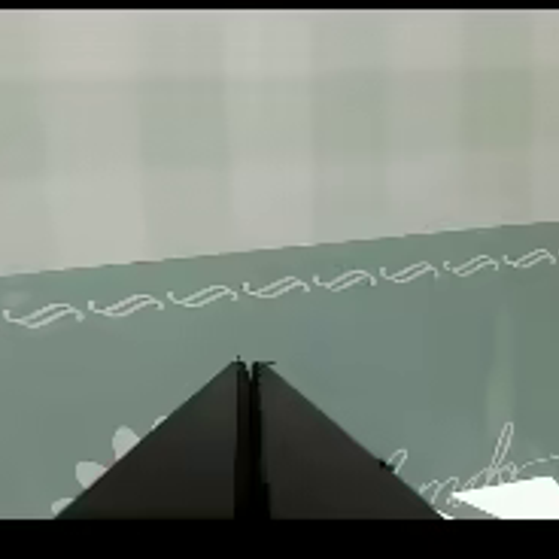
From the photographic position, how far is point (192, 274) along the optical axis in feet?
1.056

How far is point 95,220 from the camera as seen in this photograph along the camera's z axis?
0.996 feet

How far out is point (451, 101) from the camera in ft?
1.147

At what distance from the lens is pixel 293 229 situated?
1.097ft

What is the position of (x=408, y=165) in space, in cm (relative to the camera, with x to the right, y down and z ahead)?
(6.1, -5.4, 34.8)

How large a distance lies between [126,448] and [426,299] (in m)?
0.161

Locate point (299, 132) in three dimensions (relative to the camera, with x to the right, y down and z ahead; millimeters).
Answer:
(9, -66, 327)

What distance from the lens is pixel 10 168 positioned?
289 millimetres

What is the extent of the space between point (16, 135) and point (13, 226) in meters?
0.037

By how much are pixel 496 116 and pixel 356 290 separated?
0.110m

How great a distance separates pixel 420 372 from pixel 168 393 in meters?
0.129

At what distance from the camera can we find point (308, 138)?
329 mm

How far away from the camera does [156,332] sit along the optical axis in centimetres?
32.1

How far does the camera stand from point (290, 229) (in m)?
0.334

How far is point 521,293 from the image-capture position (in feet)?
1.257

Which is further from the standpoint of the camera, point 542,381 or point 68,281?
point 542,381

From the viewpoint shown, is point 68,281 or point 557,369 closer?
point 68,281

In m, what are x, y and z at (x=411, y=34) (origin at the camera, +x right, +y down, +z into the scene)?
(0.061, -0.113, 0.337)
